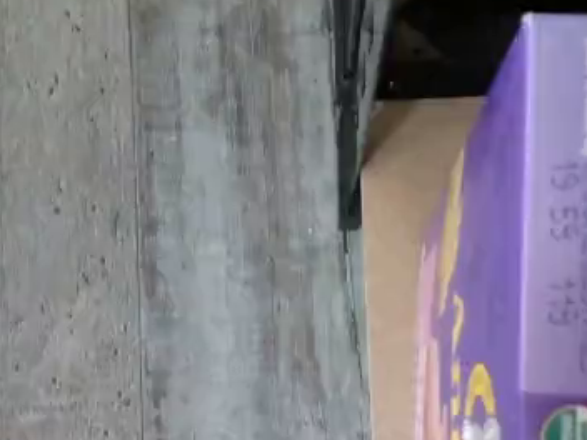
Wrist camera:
<question>Find the depth of point x=244, y=365. No need to be exact.</question>
<answer>413mm.</answer>
<question>Estimate the real-world distance between point x=244, y=365 and point x=419, y=419. No need to be exact.</question>
<answer>152mm.</answer>
<question>Give me the range from the camera to point x=195, y=385. No need to be exact.</question>
<answer>411mm.</answer>
<question>is point x=64, y=34 behind point x=419, y=419 depth-wise
Answer yes or no.</question>
<answer>Yes.</answer>
<question>Is the camera more than 680mm away from point x=34, y=305? Answer yes or no.</question>
<answer>No.</answer>
<question>Depth estimate for point x=352, y=139, please. No need to be exact.</question>
<answer>391mm.</answer>
<question>What is the depth value of point x=344, y=22? No need to be exact.</question>
<answer>419mm.</answer>
